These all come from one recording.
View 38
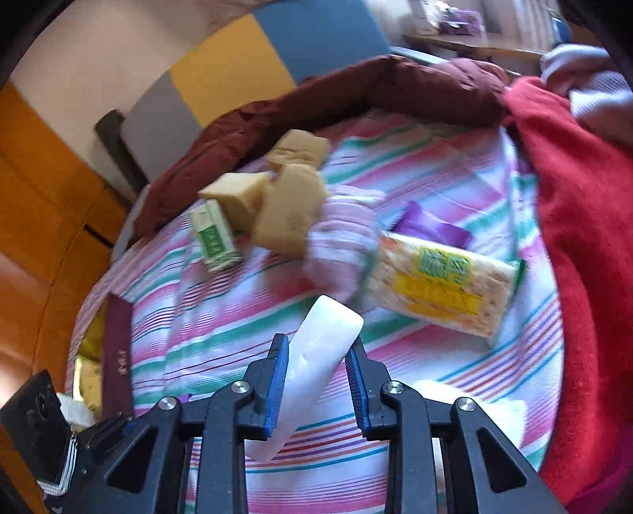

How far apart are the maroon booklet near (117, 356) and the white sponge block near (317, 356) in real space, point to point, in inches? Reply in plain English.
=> The actual distance between the maroon booklet near (117, 356) and the white sponge block near (317, 356) is close to 12.9 inches.
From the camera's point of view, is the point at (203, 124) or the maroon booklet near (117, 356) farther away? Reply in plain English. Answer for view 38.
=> Comparing the maroon booklet near (117, 356) with the point at (203, 124), the object at greater depth is the point at (203, 124).
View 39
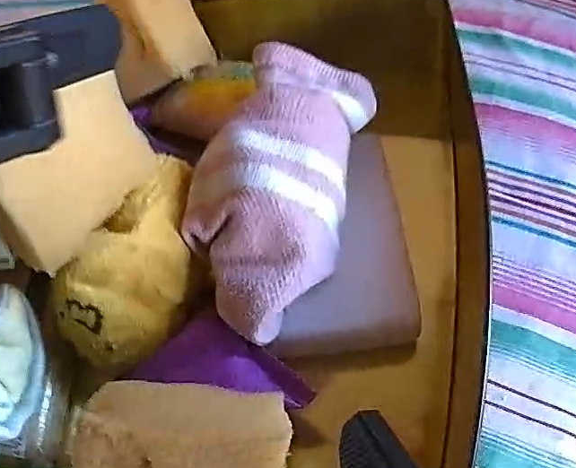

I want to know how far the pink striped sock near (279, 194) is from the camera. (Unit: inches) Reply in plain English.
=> The pink striped sock near (279, 194) sits 6.7 inches from the camera.
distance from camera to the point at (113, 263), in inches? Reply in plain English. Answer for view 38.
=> The point at (113, 263) is at a depth of 25.0 inches.
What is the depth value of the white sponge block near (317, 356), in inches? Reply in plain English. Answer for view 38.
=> The distance from the camera to the white sponge block near (317, 356) is 4.1 inches.
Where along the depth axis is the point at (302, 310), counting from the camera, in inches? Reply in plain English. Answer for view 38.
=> Relative to the camera, the point at (302, 310) sits at a depth of 7.8 inches.
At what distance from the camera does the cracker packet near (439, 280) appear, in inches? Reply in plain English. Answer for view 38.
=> The camera is separated from the cracker packet near (439, 280) by 5.2 inches.
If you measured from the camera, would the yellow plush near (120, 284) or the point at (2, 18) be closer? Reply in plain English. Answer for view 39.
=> For the yellow plush near (120, 284) versus the point at (2, 18), closer to the camera is the yellow plush near (120, 284).
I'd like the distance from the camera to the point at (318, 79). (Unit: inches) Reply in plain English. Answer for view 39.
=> Seen from the camera, the point at (318, 79) lies at a depth of 8.4 inches.
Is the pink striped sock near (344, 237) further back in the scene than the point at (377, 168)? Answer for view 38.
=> no
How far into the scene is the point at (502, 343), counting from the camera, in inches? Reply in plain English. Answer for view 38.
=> The camera sees the point at (502, 343) at a depth of 4.7 inches.
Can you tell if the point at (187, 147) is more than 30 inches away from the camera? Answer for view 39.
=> no
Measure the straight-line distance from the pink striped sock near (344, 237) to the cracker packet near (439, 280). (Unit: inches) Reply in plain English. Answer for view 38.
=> In the real scene, the pink striped sock near (344, 237) and the cracker packet near (439, 280) are separated by 2.8 inches, point to point.
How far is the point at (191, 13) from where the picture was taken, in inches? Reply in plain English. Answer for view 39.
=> The z-distance from the camera to the point at (191, 13) is 10.0 inches.
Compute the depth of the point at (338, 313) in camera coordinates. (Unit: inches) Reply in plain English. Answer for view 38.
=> The camera is separated from the point at (338, 313) by 4.2 inches.
